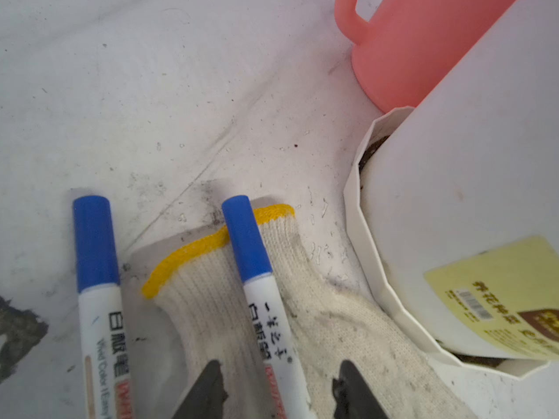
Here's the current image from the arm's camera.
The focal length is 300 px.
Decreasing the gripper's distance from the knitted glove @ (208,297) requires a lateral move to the left.
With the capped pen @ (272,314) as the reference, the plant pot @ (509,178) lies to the right in the picture.
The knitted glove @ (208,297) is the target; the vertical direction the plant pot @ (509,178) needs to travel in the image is down.
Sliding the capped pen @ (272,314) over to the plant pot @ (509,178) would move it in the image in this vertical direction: up.
